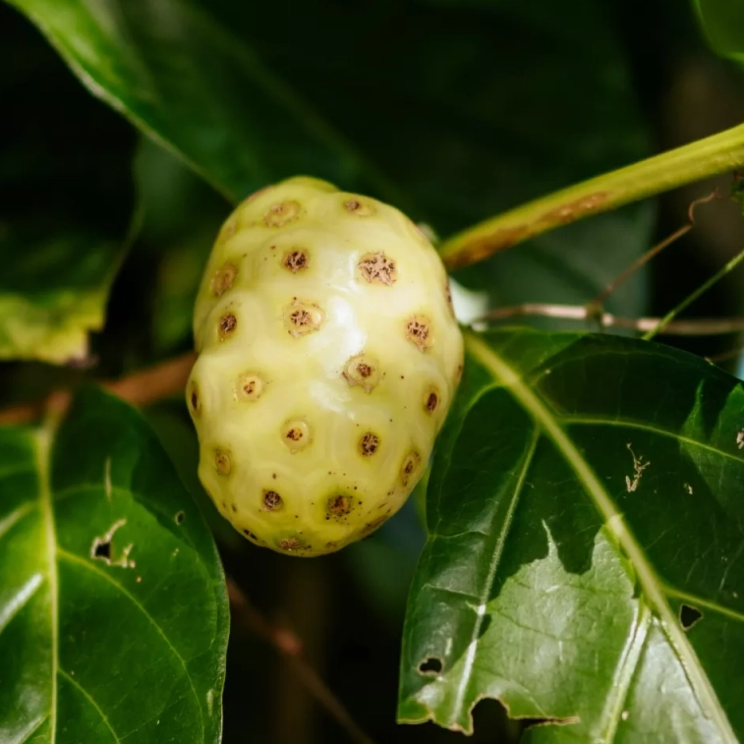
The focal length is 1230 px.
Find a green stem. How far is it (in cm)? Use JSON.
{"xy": [617, 189], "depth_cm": 22.6}
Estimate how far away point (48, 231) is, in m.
0.313
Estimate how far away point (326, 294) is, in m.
0.210
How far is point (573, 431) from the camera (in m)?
0.233
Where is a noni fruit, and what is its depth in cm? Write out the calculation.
Pixel: (320, 365)
Endpoints: (303, 552), (334, 188)
Apparent size = sqrt((334 - 303)**2 + (552 - 188)**2) = 365 px
Real size ~ 6.2 cm
Distance from the camera = focal length * real size / apparent size = 1230 * 6.2 / 365 = 20.9 cm
